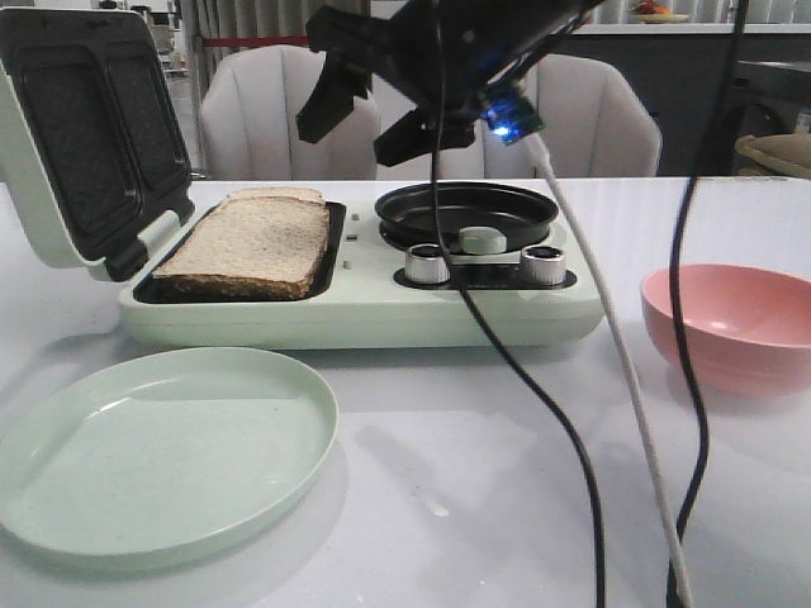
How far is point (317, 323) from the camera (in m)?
0.427
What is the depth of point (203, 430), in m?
0.381
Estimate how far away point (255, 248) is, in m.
0.470
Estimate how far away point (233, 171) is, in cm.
169.5
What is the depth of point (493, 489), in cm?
34.3
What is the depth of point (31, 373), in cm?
45.9
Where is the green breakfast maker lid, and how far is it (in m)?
(93, 133), 0.466 m
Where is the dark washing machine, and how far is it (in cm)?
(729, 118), 25.5 cm
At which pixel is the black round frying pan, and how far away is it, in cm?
(441, 210), 64.0 cm
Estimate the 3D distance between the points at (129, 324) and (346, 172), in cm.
142.2
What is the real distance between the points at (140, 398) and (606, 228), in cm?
57.1
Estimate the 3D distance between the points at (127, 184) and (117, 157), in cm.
2.2
